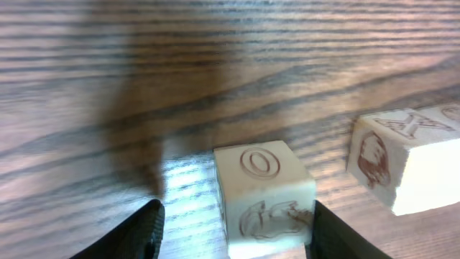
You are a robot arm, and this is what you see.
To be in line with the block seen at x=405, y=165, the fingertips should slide 6.2 centimeters to the right.
